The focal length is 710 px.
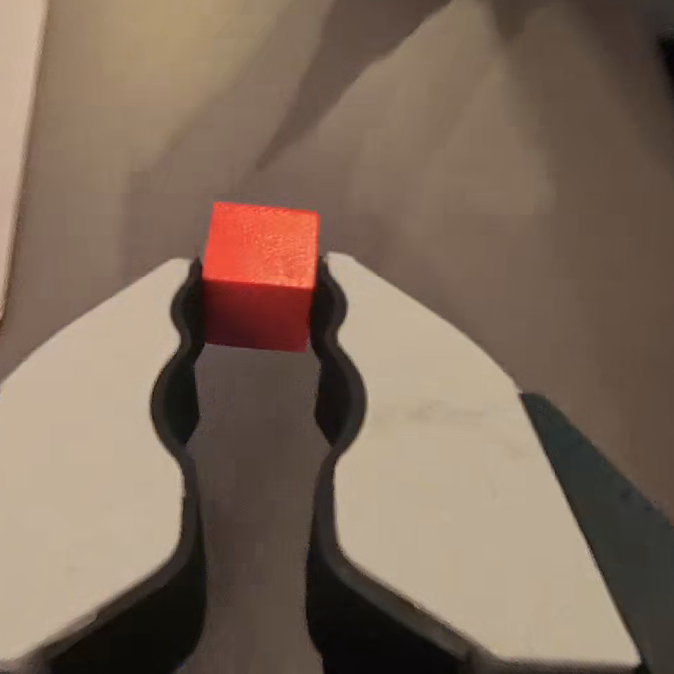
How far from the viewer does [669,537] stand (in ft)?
0.26

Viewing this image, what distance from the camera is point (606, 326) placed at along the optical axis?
0.40m

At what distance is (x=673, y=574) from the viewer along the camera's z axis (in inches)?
2.93

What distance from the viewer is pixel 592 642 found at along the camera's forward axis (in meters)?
0.07

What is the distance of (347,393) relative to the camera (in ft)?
0.32

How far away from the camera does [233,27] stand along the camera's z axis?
389 millimetres

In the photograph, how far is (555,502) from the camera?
0.266ft

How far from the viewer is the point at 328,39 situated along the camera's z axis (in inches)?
16.03
